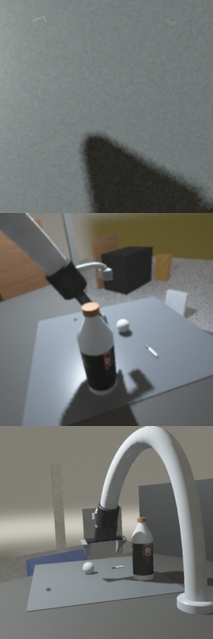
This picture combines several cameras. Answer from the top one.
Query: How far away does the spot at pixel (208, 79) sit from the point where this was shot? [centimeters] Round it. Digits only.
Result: 20
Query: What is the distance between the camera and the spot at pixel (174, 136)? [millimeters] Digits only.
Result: 201
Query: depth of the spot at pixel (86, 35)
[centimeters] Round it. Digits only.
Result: 20
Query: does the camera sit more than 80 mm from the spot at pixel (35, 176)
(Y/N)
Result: Y
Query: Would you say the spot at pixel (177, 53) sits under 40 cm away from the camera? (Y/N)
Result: Y
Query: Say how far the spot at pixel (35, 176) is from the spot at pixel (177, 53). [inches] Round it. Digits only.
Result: 3
